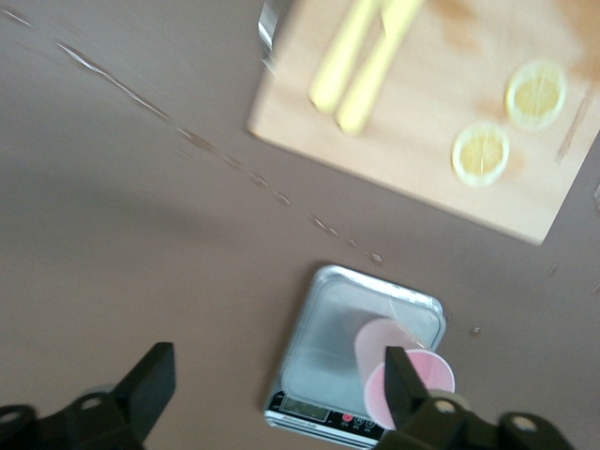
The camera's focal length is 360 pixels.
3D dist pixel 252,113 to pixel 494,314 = 35 cm
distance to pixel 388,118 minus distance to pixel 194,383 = -7 cm
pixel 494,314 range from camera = 42 cm
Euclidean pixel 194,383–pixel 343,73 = 37 cm
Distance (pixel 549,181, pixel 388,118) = 19 cm
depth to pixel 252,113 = 36 cm
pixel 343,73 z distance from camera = 34 cm
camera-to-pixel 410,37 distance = 34 cm
